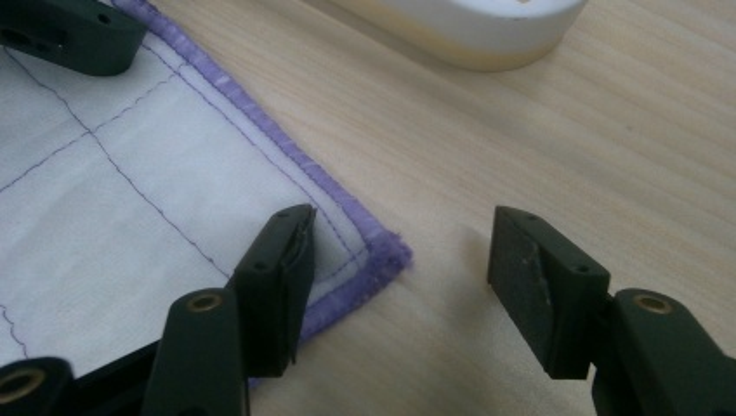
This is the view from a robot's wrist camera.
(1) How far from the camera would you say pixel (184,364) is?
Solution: 2.0in.
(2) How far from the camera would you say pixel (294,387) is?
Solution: 4.1in.
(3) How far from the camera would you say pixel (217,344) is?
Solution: 2.1in.
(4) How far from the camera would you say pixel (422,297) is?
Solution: 4.3in.
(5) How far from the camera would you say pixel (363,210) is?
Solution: 4.6in.
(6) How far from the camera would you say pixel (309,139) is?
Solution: 4.9in.
